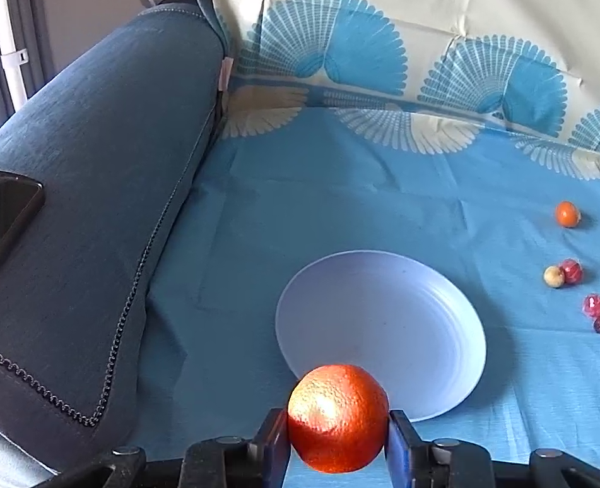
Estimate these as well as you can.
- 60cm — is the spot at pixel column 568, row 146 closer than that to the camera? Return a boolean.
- false
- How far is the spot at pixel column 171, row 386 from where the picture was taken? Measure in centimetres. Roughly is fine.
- 37cm
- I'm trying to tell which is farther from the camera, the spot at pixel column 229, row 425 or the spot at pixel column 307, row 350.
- the spot at pixel column 307, row 350
